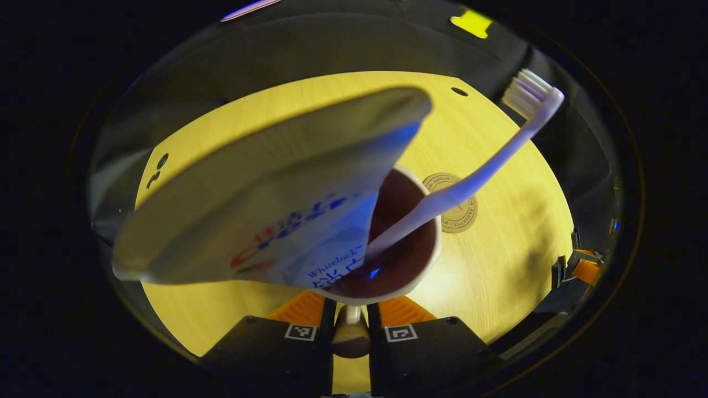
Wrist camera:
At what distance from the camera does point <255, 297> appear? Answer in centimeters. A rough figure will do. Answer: 17
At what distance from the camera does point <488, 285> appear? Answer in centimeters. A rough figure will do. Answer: 18
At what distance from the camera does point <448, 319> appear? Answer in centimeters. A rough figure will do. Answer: 6
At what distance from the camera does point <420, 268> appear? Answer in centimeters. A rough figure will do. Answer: 8
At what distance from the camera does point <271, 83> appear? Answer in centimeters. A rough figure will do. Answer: 30
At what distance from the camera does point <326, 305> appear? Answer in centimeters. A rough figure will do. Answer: 9
